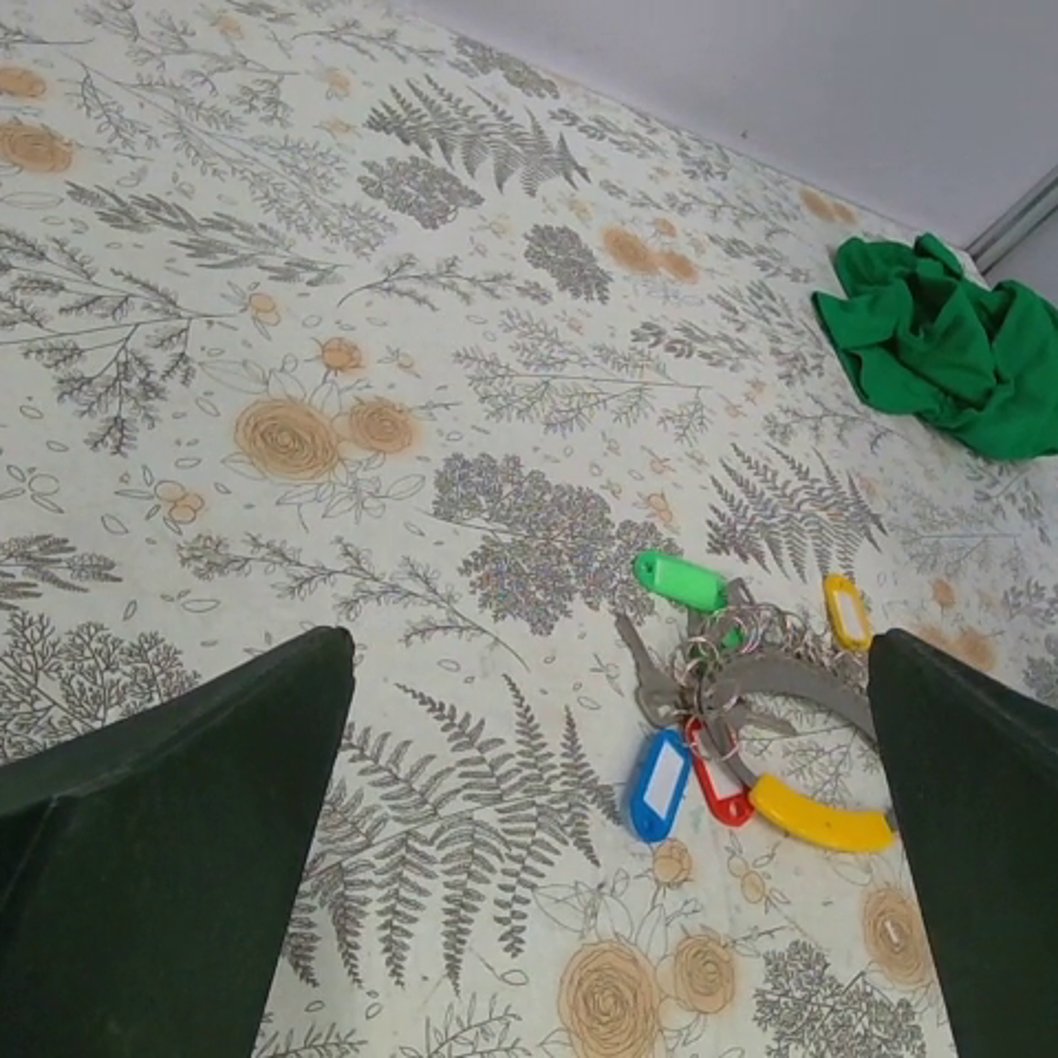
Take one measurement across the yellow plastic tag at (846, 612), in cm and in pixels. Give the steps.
Real span ~ 4.3 cm
Edge pixels: (836, 574), (857, 648)
Apparent span = sqrt((857 - 836)**2 + (648 - 574)**2) = 77 px
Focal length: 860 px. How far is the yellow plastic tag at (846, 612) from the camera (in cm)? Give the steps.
Depth = focal length * real span / apparent span = 860 * 4.3 / 77 = 48.0 cm
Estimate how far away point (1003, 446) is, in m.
0.641
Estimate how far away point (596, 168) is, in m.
0.577
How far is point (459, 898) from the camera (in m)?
0.275
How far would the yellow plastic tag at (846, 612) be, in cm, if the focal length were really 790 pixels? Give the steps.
Depth = focal length * real span / apparent span = 790 * 4.3 / 77 = 44.1 cm
